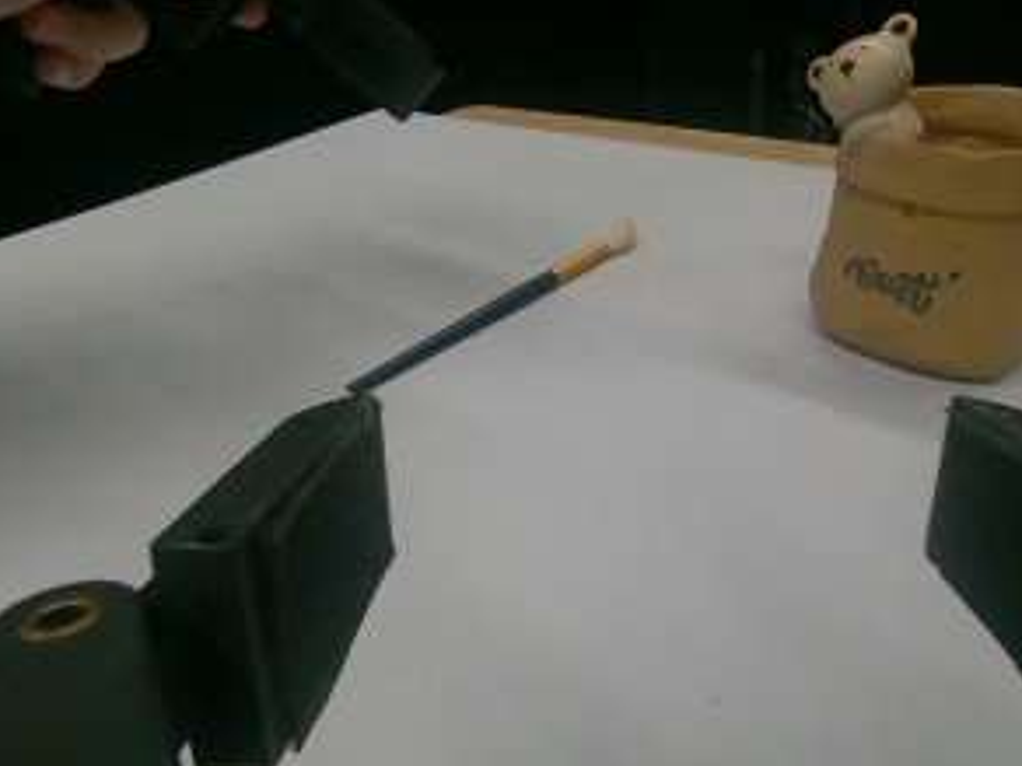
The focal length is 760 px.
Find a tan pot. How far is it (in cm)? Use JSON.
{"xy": [957, 204], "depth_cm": 21.8}
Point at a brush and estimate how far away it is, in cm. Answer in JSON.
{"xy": [561, 274], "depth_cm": 34.1}
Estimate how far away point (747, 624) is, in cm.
18.3
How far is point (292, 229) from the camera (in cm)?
44.0
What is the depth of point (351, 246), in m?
0.410
